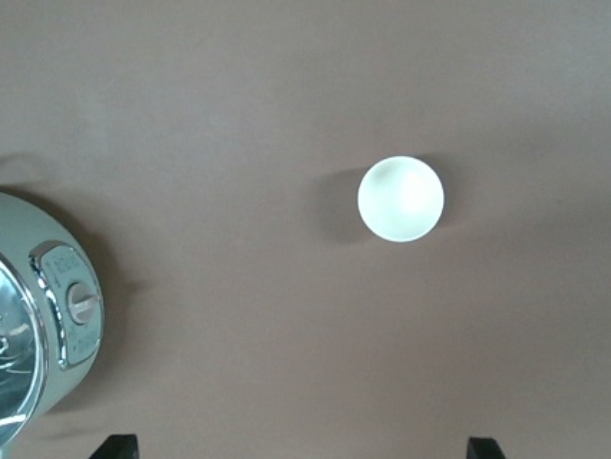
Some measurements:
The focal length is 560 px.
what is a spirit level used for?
it's used to check whether a surface is level or plumb.
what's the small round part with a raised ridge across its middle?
it's a control knob on a pale appliance.
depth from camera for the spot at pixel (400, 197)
20.5 in
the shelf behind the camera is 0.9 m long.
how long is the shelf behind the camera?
the shelf is 0.9 m long.
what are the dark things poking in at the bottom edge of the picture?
they're the black tips of the gripper's fingers.
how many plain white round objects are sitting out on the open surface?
just one
